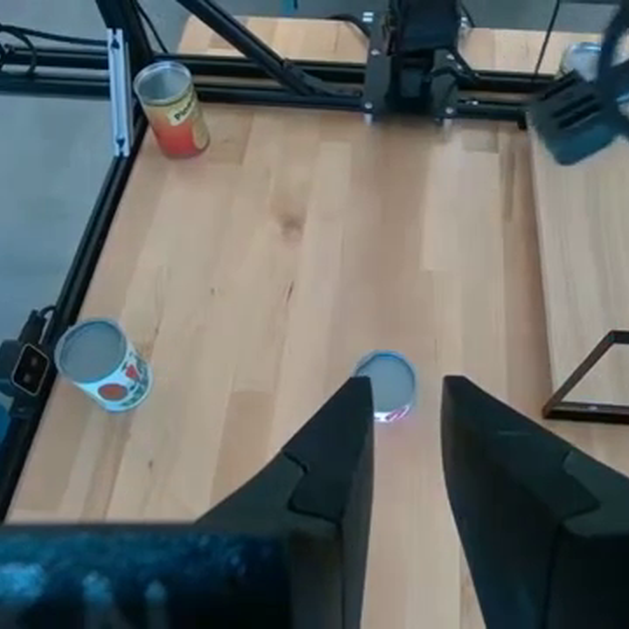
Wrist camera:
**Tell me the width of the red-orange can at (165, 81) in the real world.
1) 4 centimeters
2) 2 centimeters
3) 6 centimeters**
3

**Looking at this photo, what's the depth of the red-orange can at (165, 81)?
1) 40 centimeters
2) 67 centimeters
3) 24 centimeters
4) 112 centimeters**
2

